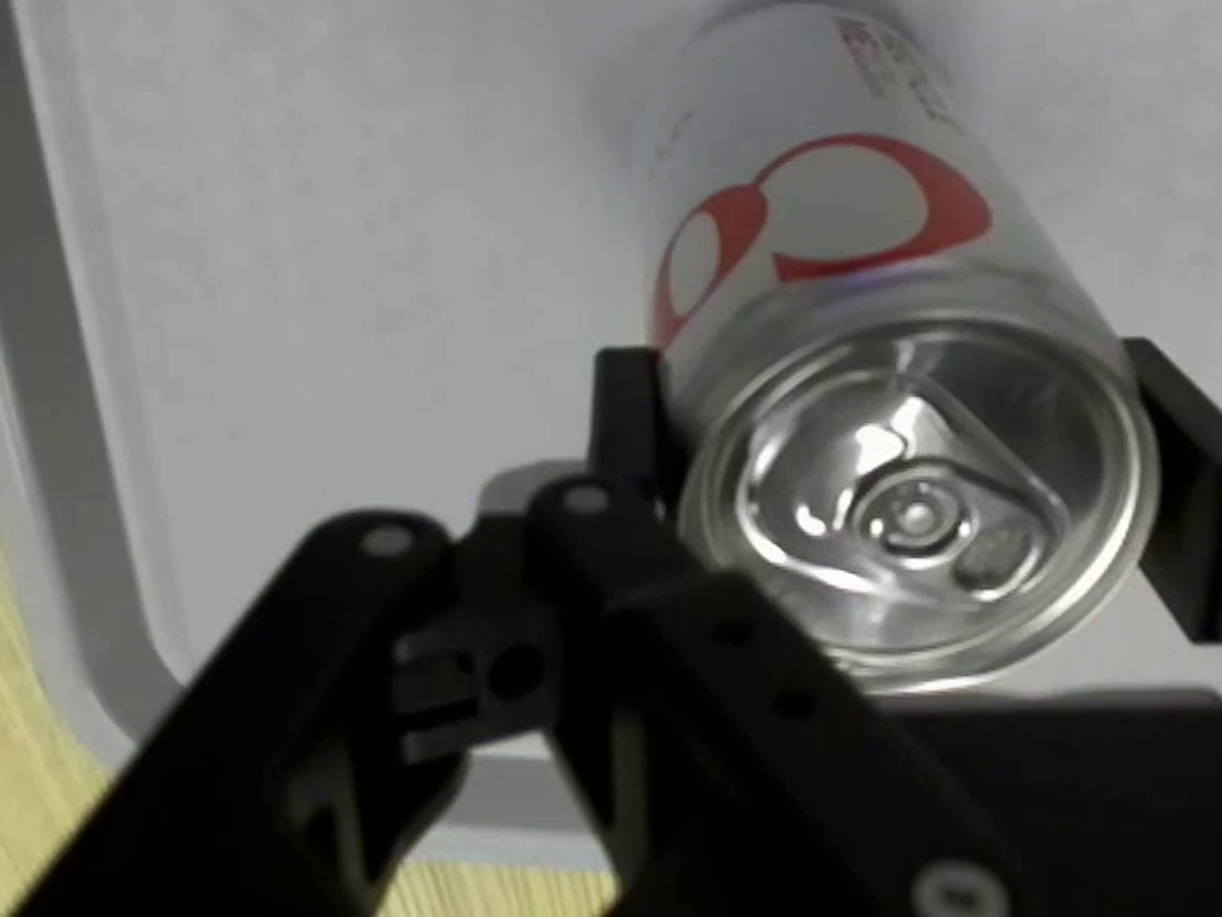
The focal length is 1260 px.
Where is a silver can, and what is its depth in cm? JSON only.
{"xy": [898, 382], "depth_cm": 14.0}
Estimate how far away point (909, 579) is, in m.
0.149
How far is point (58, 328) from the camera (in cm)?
26.1
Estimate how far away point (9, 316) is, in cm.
25.2
